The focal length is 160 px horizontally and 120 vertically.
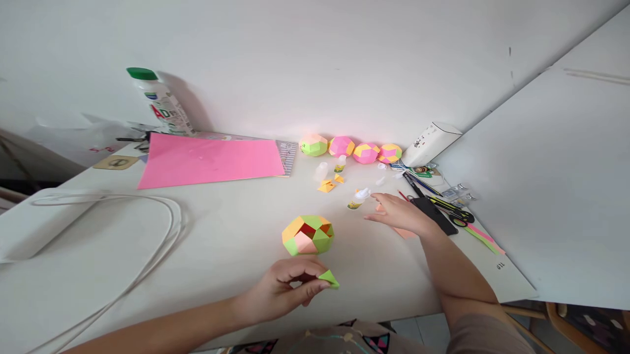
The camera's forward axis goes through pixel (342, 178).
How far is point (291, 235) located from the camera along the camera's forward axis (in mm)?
264

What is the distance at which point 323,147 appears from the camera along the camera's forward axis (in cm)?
50.5

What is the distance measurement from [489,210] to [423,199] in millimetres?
213

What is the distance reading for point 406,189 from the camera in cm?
52.4

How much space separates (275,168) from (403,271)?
0.46 m

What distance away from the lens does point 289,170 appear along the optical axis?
1.527ft

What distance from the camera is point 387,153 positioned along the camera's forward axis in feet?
1.80

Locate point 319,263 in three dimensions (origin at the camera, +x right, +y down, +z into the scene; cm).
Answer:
(-3.1, 15.3, 21.2)

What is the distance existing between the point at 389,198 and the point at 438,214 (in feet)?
0.84

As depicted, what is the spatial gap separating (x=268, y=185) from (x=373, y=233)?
1.008 ft

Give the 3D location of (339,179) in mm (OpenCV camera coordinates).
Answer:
(-9, 1, 483)

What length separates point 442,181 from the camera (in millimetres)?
618

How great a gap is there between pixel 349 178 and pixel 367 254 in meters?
0.27

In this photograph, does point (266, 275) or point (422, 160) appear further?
point (422, 160)

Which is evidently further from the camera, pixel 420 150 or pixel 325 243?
pixel 420 150

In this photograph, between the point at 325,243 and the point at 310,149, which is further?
the point at 310,149

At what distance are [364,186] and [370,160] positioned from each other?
0.415 feet

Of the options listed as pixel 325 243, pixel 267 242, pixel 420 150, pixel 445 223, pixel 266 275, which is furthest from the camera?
pixel 420 150

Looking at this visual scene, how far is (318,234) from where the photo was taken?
26.6 centimetres

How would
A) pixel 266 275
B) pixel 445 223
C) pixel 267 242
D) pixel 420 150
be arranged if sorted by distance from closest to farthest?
pixel 266 275
pixel 267 242
pixel 445 223
pixel 420 150

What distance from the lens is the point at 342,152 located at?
517mm

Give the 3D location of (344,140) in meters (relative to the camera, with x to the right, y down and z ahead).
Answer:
(0.005, -0.168, 0.515)

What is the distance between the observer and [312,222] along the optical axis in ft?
0.92
